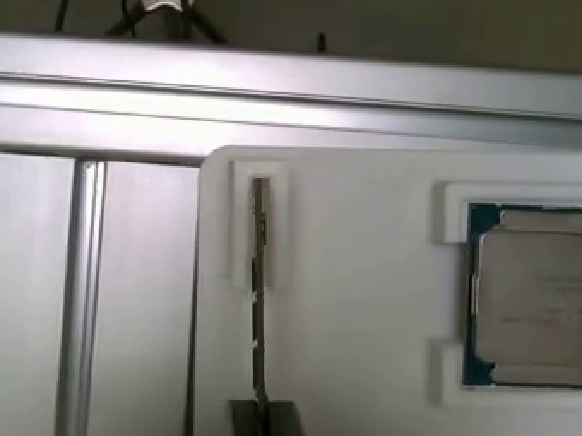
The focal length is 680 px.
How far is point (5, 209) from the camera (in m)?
0.209
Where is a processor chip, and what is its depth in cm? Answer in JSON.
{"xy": [546, 265], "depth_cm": 18.6}
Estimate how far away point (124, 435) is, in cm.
20.7
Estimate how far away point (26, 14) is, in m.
1.073
